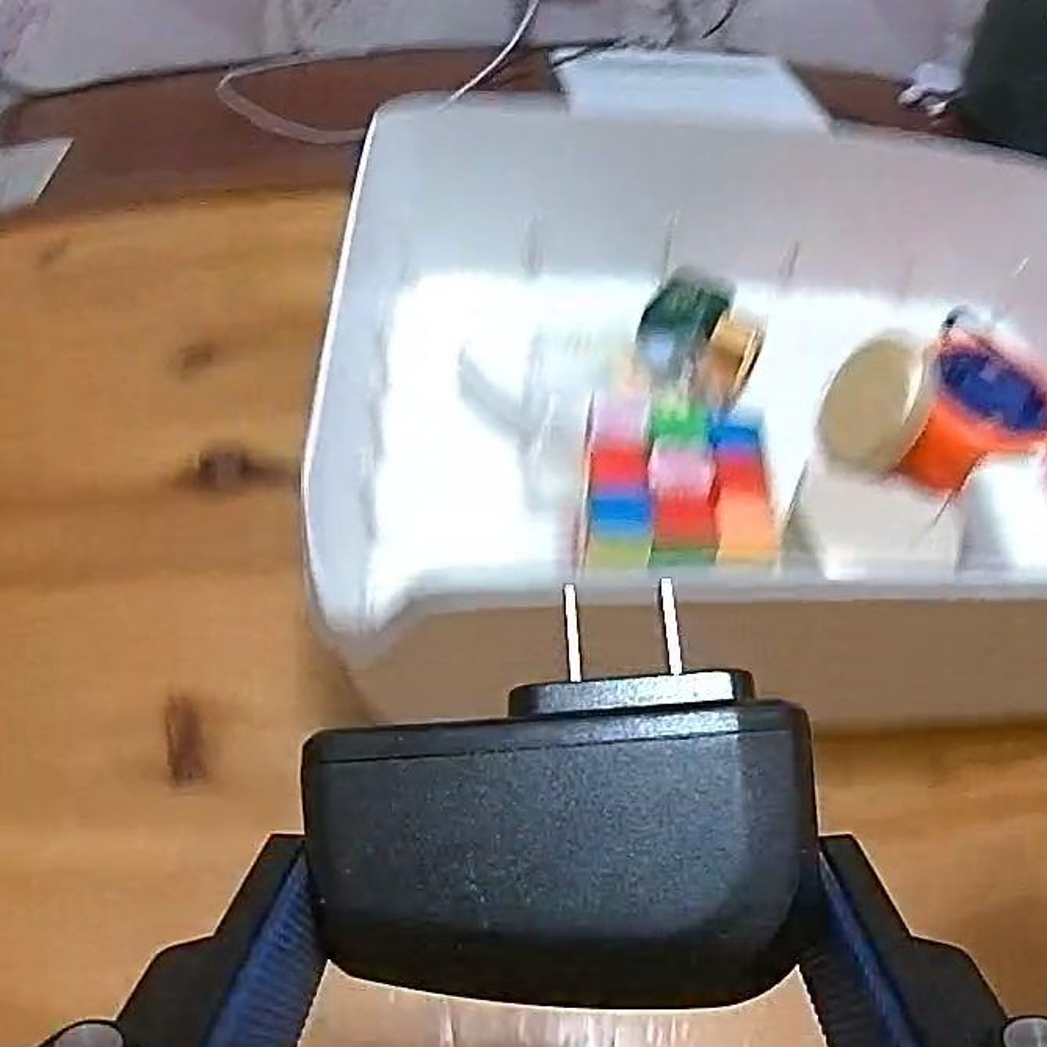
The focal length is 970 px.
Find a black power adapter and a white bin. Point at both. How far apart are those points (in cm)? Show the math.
Black power adapter: pixel (608, 845), depth ≈ 9.7 cm
White bin: pixel (494, 215), depth ≈ 37.7 cm
Gap across the image ≈ 19.1 cm
Depth gap = 37.7 − 9.7 = 28.0 cm
Total distance = √(gap across the image² + depth gap²) = √(19.1² + 28.0²) = 33.9 cm
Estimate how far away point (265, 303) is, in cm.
39.2
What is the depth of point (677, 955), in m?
0.094
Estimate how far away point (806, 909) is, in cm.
9.7
